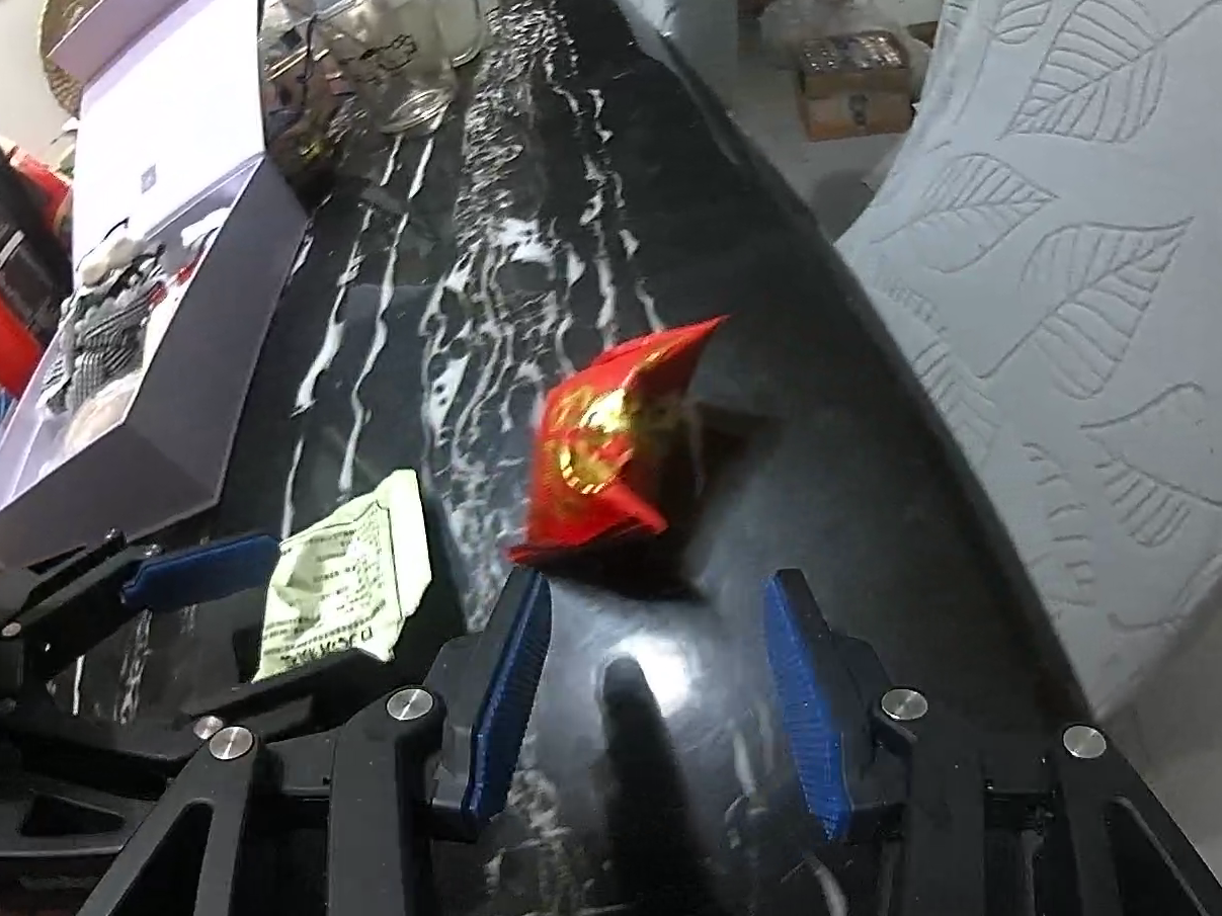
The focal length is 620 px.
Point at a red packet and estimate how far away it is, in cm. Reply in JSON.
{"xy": [609, 425], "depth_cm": 13.9}
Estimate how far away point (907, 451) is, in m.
0.16
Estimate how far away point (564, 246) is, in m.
0.25
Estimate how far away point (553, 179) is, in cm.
28.6
